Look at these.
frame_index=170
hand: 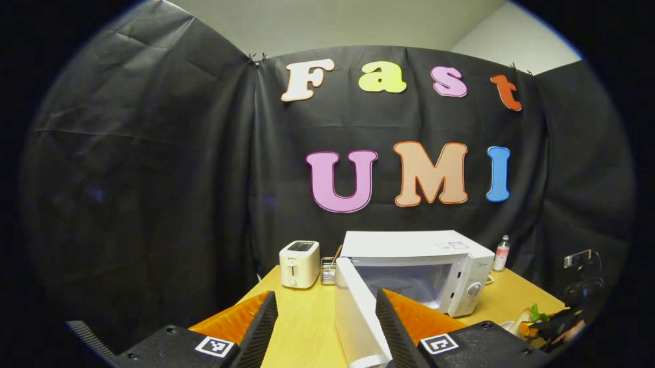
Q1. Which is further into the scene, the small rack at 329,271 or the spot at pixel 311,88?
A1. The spot at pixel 311,88 is more distant.

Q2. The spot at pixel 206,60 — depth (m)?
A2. Roughly 0.620 metres from the viewpoint.

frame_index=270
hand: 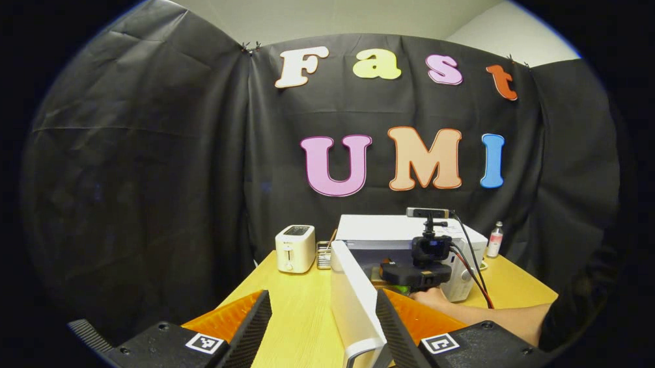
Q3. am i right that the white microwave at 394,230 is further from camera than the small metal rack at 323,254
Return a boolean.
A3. false

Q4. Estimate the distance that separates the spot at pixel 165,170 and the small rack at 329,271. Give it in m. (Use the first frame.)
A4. They're about 0.689 metres apart.

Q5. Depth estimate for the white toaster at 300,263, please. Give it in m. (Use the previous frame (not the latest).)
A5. Somewhere near 0.645 metres.

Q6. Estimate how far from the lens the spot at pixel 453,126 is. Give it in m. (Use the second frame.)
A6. Approximately 0.789 metres.

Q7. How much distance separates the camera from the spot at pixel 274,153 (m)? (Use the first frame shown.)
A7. Estimated at 0.960 metres.

